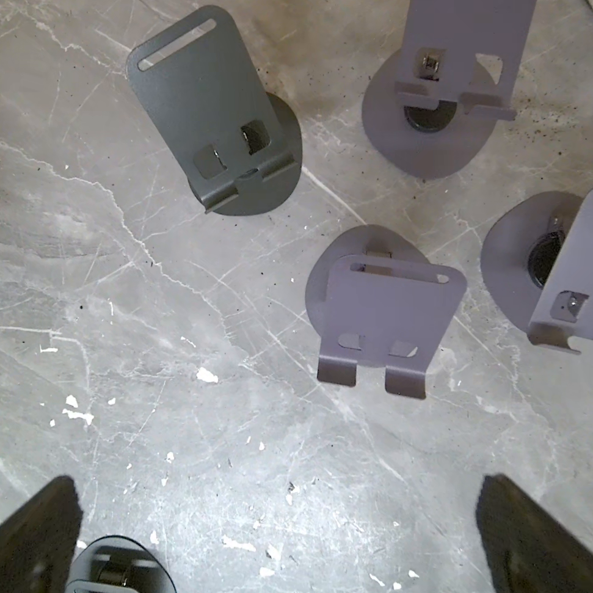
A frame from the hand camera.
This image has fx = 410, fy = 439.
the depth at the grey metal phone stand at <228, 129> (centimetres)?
22.2 centimetres.
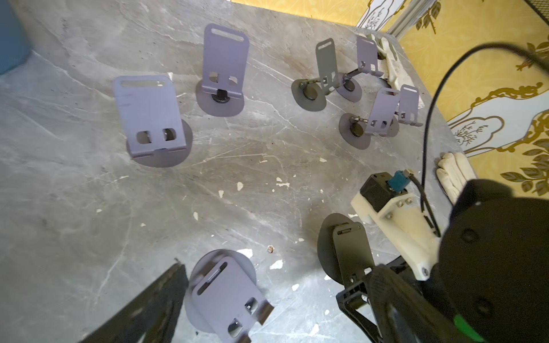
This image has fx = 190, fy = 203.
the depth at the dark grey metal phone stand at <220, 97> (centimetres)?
32.0 centimetres.
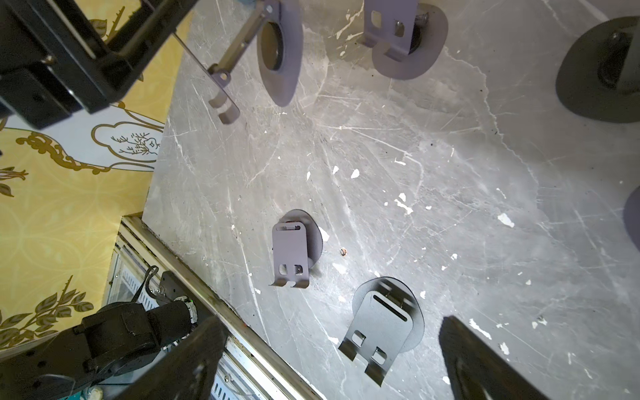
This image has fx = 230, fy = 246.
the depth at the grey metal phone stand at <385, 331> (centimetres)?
25.7 centimetres.
